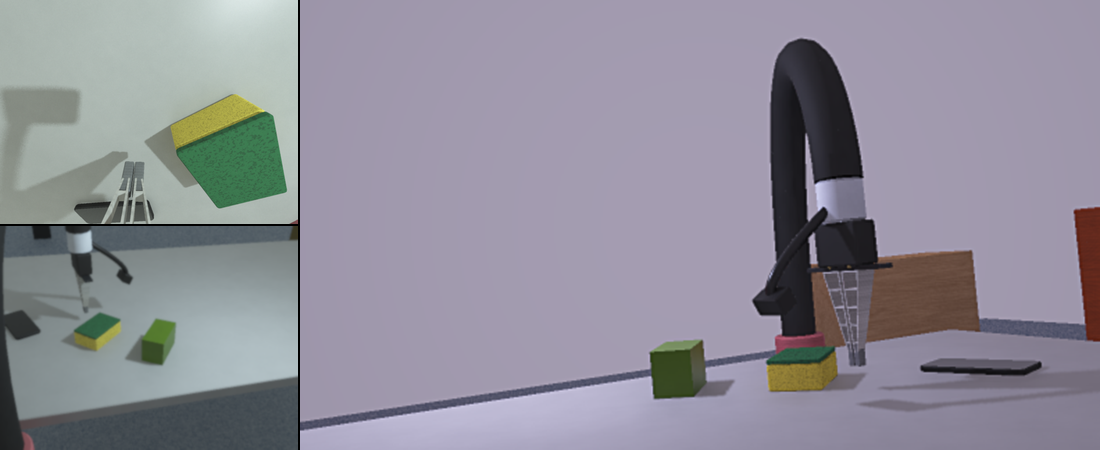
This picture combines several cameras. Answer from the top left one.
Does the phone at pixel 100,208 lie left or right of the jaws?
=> left
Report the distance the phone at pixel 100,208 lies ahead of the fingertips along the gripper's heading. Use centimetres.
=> 2.3cm
